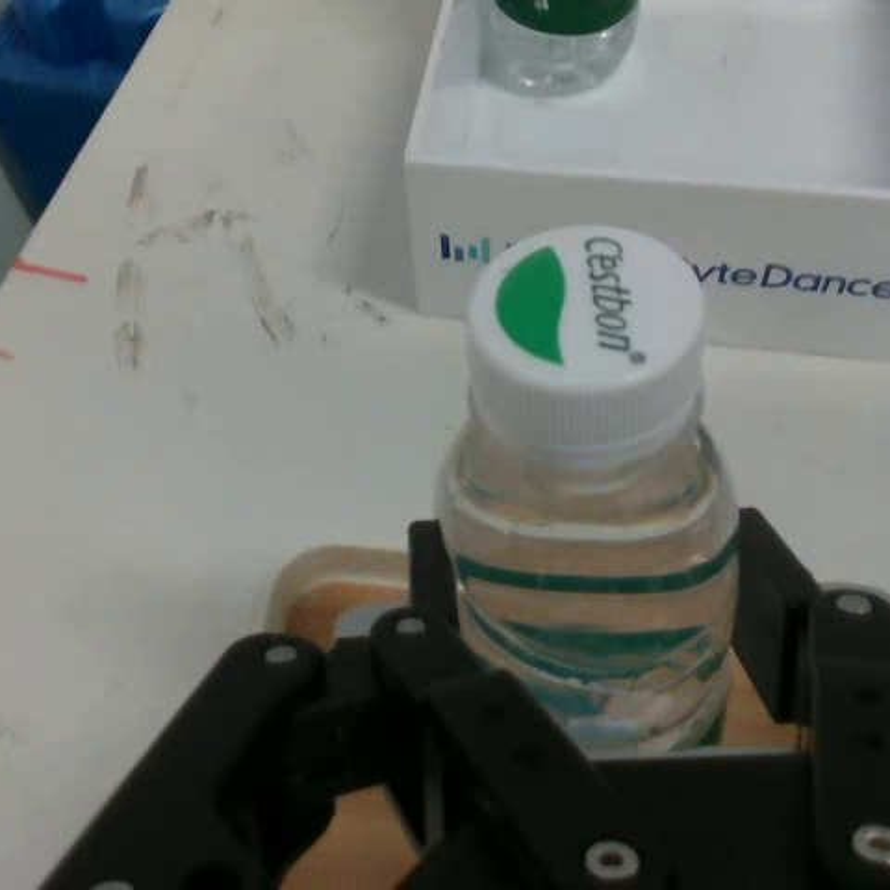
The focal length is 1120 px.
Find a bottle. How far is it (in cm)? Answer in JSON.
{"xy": [546, 47], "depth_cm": 44.6}
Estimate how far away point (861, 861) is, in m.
0.092
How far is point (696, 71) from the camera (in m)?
0.469
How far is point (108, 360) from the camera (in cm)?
41.5
